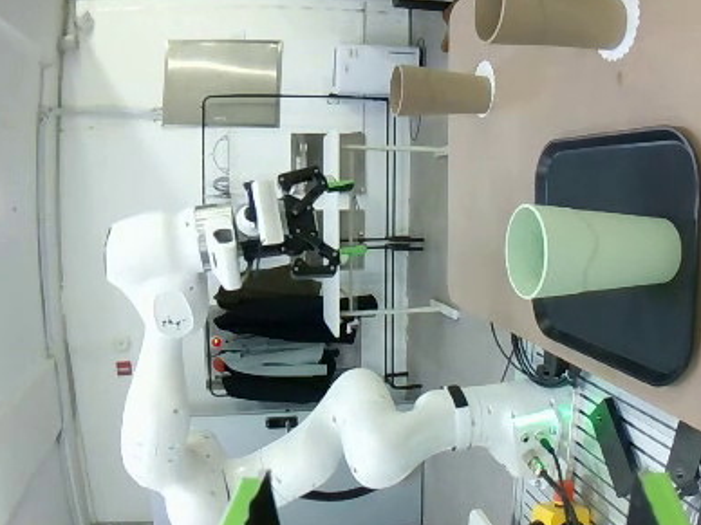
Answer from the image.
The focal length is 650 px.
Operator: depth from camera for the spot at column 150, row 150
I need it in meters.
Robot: 4.31 m.
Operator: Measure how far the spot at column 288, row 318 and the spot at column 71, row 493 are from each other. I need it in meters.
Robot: 2.05 m.
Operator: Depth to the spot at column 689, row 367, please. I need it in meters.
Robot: 0.57 m.
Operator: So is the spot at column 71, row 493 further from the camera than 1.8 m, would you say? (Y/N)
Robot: Y.
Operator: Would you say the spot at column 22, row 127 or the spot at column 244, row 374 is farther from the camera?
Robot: The spot at column 244, row 374.
